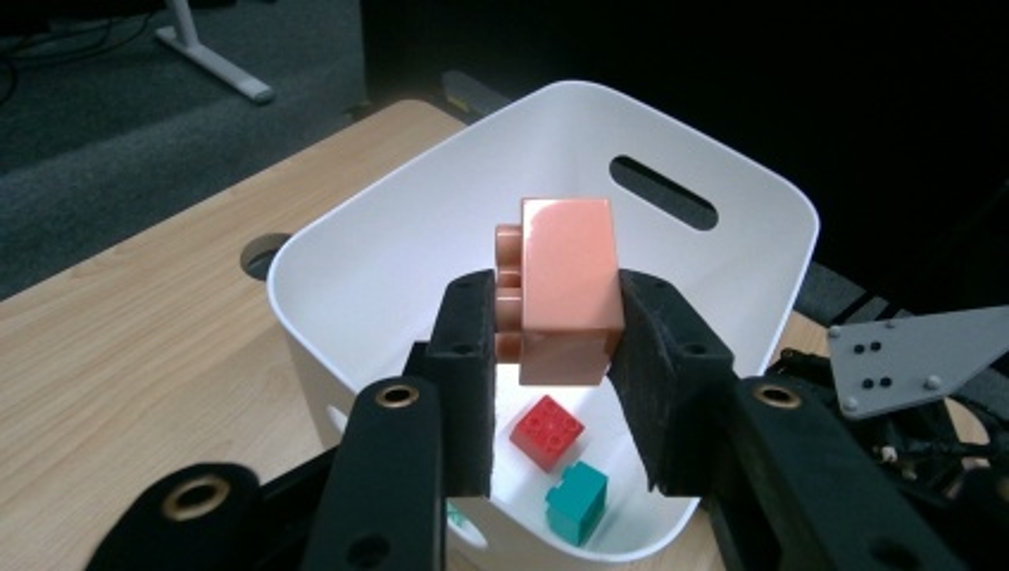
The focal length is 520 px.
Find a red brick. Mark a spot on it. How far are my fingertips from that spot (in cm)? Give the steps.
Where the fingertips would meet: at (548, 320), depth ≈ 11.4 cm
Red brick: at (548, 431), depth ≈ 30.2 cm
Ahead = object depth − fingertip depth = 30.2 − 11.4 = 18.8 cm
Right of the fingertips ≈ 1.6 cm
Down from the fingertips ≈ 7.7 cm
Straight-line distance = √(ahead² + right² + down²) = √(18.8² + 1.6² + 7.7²) = 20.4 cm
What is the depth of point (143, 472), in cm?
27.8
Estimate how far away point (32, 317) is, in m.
0.321
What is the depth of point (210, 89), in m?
1.543
